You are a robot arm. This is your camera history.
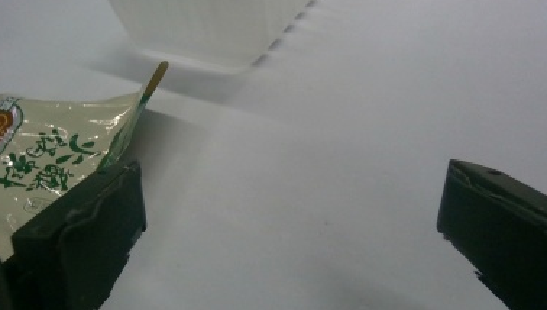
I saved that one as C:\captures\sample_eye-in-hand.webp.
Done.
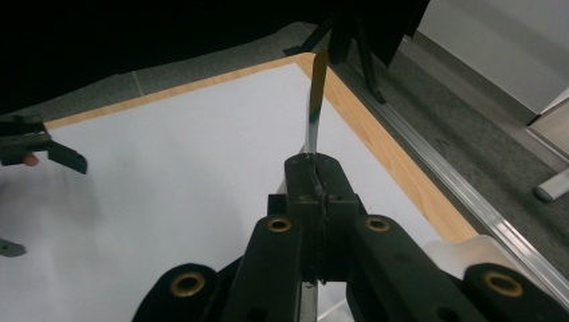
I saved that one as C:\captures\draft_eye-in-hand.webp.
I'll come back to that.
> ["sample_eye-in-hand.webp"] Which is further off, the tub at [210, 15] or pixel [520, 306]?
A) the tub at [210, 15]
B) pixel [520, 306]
A
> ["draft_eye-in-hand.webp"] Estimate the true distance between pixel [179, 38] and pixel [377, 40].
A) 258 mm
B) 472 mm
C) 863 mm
C
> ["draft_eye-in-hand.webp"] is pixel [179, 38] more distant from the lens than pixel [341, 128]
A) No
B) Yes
B
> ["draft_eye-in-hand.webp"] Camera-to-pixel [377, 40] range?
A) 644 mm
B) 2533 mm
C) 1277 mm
C
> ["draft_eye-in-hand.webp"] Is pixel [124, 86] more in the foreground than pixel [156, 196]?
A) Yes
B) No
B
